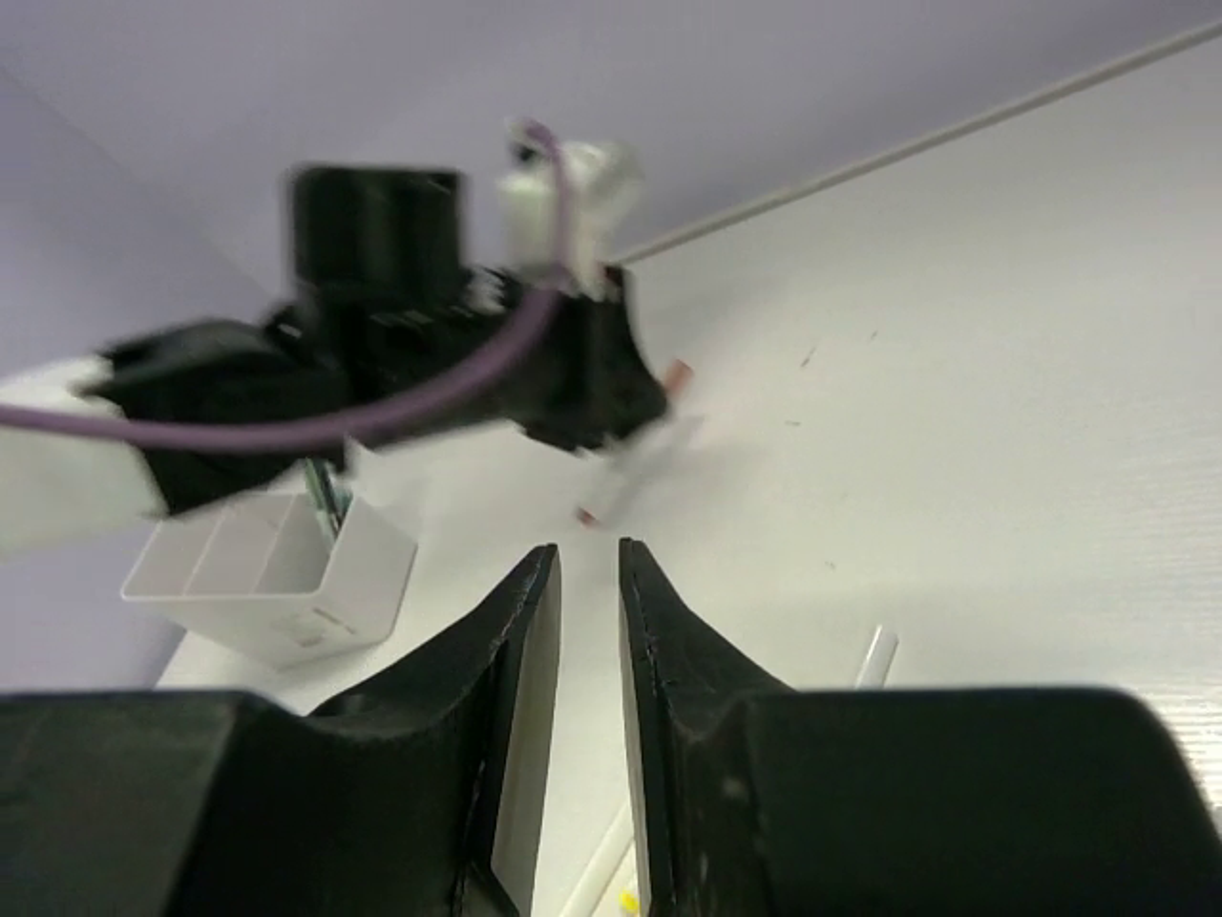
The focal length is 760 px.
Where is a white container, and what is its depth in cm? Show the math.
Pixel: (249, 574)
Endpoints: (240, 650), (305, 497)
Apparent size = √((305 − 240)² + (650 − 497)²) = 166 px
Physical size ≈ 12.6 cm
Distance from the camera = focal length × physical size / apparent size = 760 × 12.6 / 166 = 57.7 cm
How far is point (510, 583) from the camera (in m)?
0.123
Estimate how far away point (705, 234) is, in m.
0.665
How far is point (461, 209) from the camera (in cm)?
31.0
